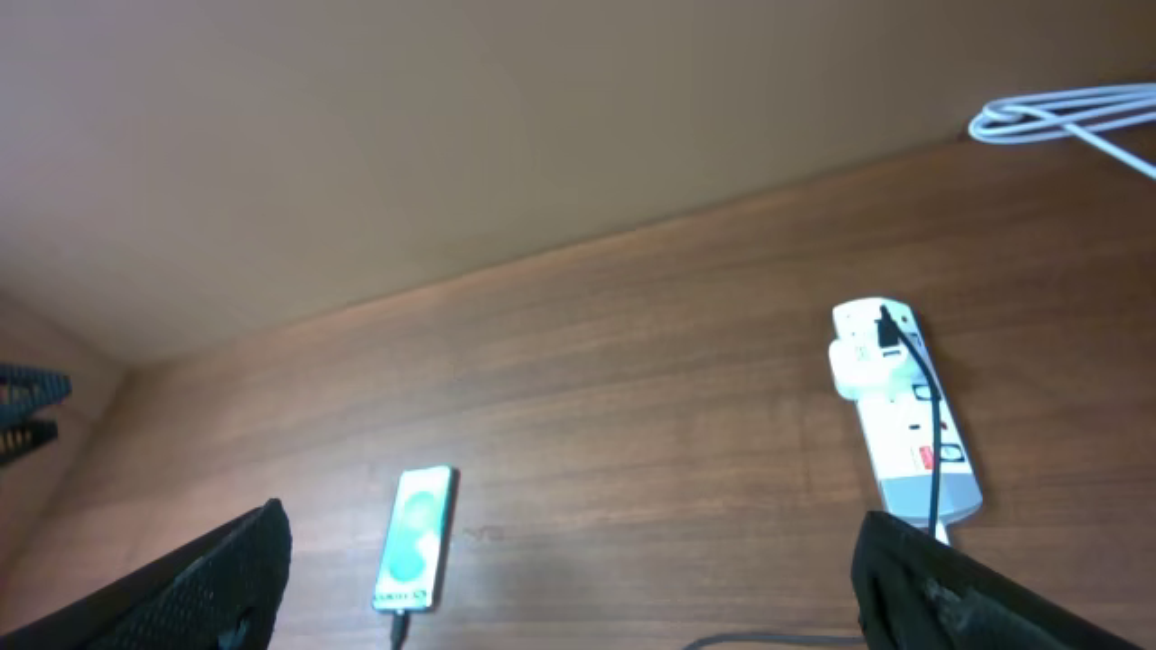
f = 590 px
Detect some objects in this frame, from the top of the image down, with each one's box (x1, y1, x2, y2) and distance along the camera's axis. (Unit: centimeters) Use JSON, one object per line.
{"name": "white coiled cable", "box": [968, 83, 1156, 181], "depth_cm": 58.3}
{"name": "white power strip", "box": [829, 298, 983, 527], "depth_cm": 47.8}
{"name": "black cable", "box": [685, 305, 941, 650], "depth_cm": 47.8}
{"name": "teal rectangular device", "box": [372, 466, 457, 612], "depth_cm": 57.8}

